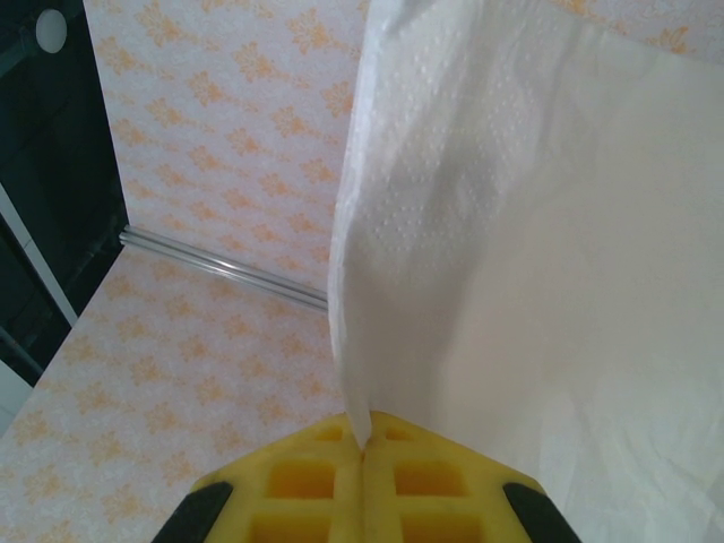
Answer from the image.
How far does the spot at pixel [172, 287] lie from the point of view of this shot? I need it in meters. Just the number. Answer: 0.920
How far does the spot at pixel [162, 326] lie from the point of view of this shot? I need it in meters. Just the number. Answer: 0.878
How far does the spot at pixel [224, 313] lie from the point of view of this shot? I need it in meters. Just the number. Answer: 0.930
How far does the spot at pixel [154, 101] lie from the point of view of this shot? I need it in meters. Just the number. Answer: 0.658
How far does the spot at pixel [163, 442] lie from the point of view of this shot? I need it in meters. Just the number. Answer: 0.783
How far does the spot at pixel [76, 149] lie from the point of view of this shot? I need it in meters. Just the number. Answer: 2.658
